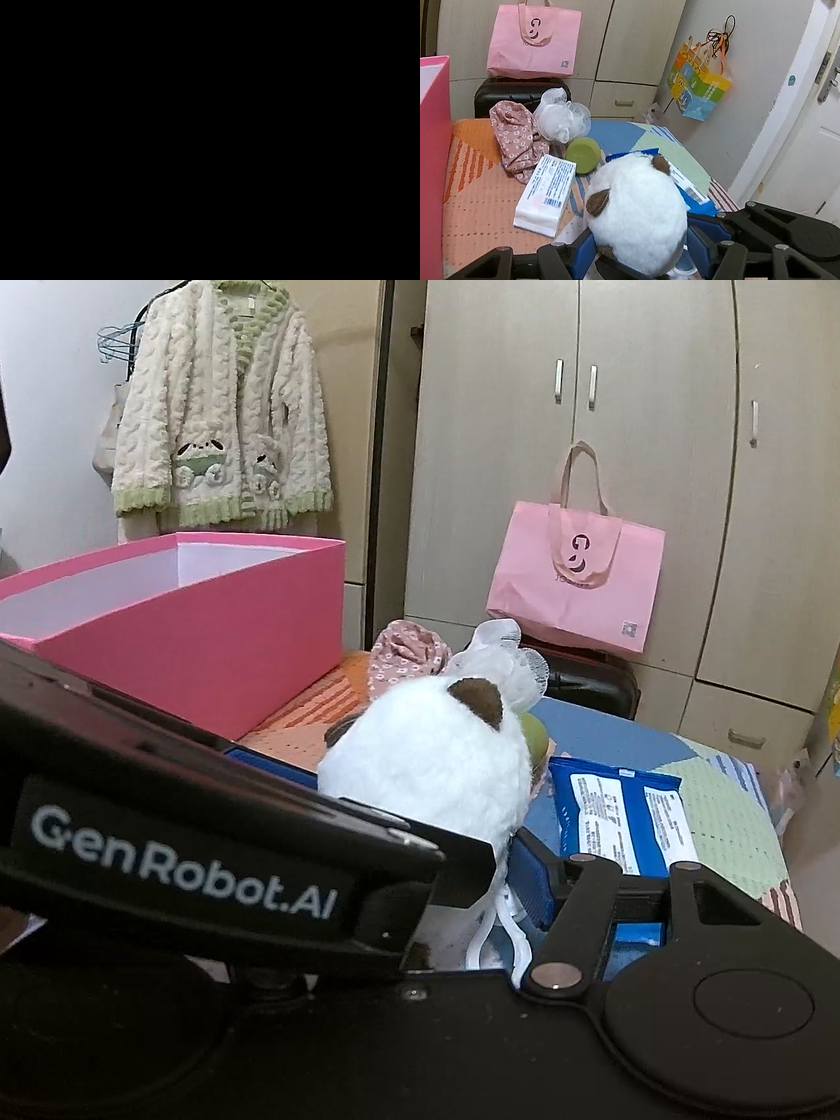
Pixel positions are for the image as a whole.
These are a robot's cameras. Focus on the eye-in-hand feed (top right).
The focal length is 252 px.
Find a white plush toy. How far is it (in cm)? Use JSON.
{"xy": [638, 215], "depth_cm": 14.3}
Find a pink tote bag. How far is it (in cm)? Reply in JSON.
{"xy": [534, 46], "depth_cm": 71.9}
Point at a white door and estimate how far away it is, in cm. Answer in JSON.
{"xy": [839, 118], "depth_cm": 76.6}
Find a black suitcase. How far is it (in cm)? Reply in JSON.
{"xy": [504, 92], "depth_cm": 70.9}
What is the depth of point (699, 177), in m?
0.361
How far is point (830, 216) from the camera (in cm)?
124.7
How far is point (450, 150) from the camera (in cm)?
24.6
